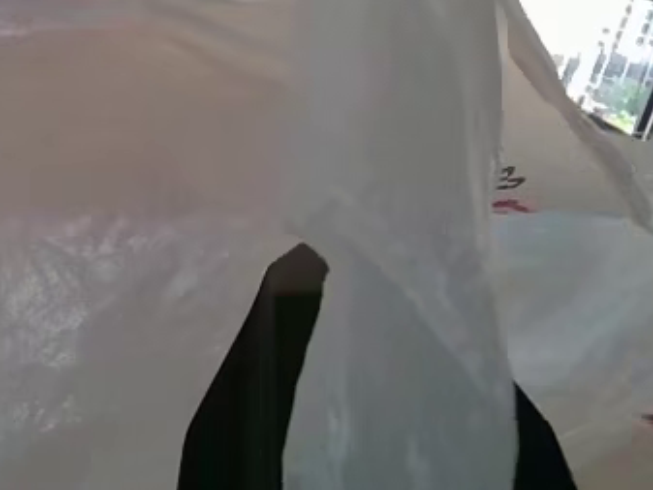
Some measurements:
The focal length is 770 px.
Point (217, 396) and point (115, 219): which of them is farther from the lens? point (115, 219)
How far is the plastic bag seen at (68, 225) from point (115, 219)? approx. 0.8 centimetres
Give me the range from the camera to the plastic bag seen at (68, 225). approx. 13.1 centimetres
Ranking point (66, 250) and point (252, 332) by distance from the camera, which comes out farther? point (66, 250)
